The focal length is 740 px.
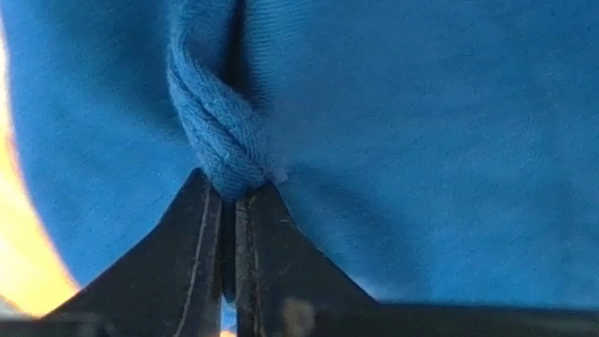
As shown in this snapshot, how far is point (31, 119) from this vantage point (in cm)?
16.3

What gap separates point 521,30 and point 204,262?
3.27 inches

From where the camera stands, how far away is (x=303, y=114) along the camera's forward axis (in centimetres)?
15.5

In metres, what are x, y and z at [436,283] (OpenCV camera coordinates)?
(0.034, 0.029, 0.197)

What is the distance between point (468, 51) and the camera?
149 mm

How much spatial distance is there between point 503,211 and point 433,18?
59 mm

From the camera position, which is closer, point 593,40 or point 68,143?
point 593,40

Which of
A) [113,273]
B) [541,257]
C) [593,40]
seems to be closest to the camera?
[113,273]

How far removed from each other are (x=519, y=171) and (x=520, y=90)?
24 mm

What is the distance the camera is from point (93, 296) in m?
0.084

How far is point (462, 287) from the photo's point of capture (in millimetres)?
199

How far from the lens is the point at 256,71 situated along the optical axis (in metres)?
0.147

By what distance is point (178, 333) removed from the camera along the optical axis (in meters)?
0.072

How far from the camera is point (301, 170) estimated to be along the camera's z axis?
0.165 metres

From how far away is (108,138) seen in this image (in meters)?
0.162

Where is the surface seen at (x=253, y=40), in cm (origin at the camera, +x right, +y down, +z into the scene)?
(-0.9, -2.5, 14.3)

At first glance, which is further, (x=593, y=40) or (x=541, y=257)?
(x=541, y=257)

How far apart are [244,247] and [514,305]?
119 mm

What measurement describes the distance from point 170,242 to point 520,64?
0.084 metres

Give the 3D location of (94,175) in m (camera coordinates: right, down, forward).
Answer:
(-0.049, 0.002, 0.172)

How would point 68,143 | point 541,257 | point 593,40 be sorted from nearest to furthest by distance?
point 593,40 → point 68,143 → point 541,257

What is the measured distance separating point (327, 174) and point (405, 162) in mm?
18
